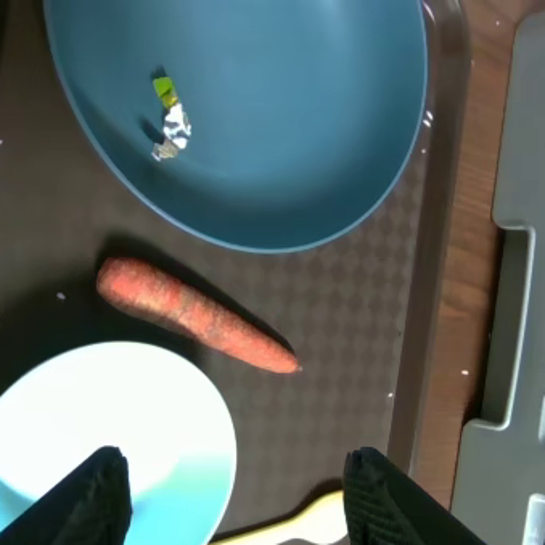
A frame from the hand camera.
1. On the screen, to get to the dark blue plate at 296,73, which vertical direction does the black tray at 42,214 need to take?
up
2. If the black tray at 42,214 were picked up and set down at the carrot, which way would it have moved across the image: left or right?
right
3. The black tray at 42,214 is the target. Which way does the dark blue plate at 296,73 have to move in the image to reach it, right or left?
left
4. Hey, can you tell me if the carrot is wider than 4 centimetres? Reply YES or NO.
NO.
